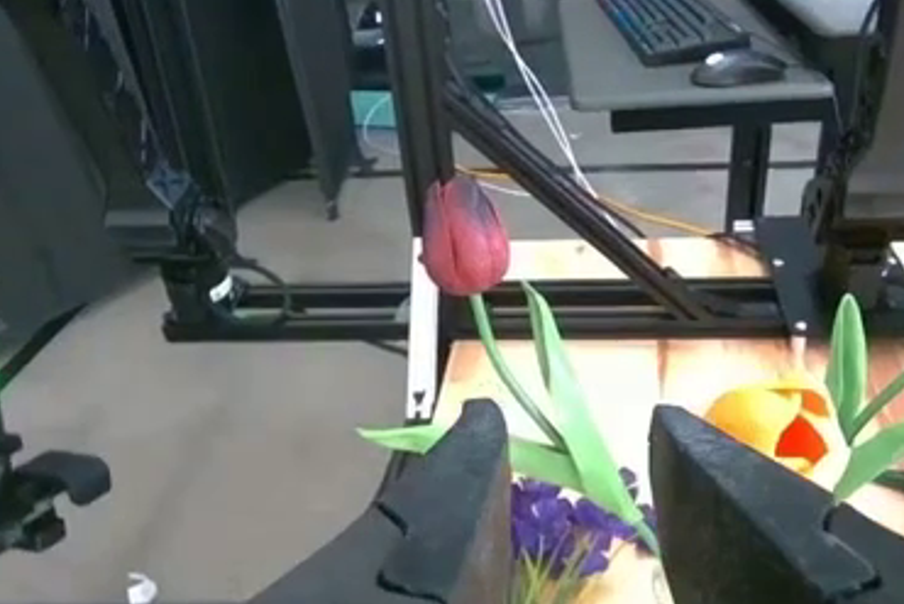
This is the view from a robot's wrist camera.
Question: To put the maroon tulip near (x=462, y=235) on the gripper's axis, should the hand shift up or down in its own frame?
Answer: down

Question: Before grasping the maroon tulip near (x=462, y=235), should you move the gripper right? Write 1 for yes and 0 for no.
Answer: 0

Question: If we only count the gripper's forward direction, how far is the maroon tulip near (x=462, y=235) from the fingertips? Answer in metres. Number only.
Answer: 0.192

